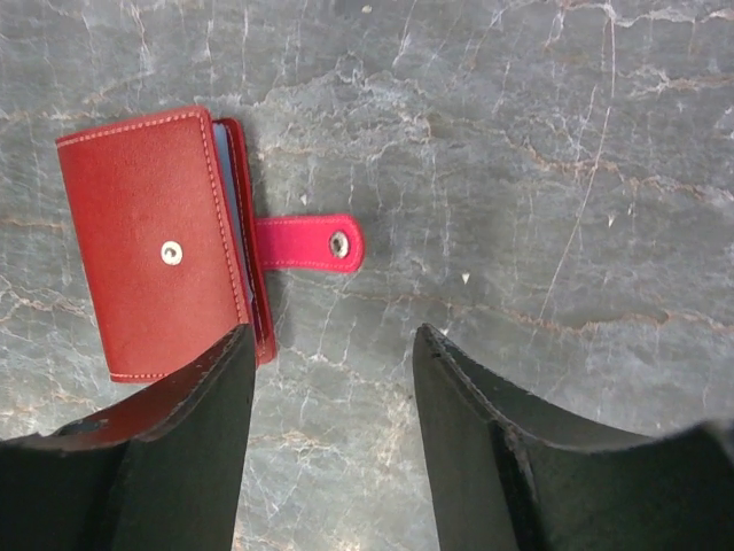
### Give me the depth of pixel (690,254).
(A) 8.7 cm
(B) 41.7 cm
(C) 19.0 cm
C

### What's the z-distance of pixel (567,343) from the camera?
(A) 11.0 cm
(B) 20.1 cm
B

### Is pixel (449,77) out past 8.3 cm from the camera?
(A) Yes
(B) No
A

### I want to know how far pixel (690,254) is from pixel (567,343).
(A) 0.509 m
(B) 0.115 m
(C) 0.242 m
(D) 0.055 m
D

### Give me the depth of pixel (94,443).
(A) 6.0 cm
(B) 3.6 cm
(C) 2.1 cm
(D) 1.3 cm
A

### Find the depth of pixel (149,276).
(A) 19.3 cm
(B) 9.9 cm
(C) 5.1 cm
A

